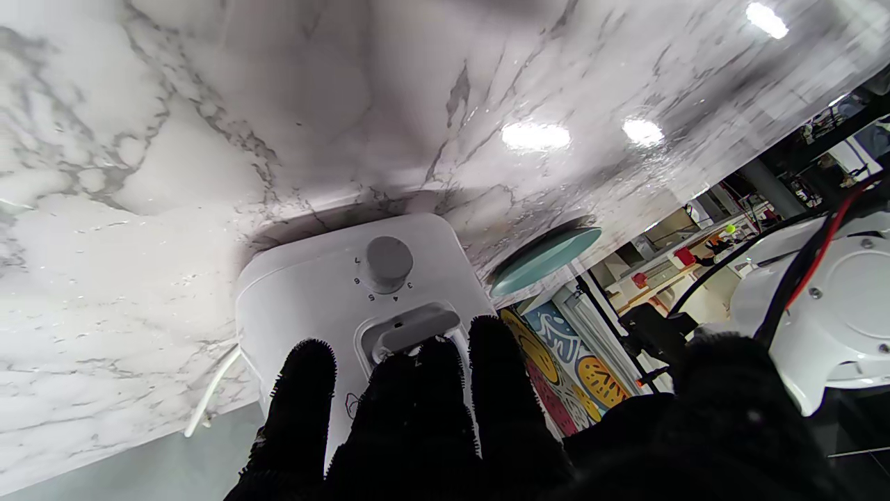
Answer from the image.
Set the gripper width for the round knob at (387, 263): how wide is it? Use mm. No need to be exact.
23 mm
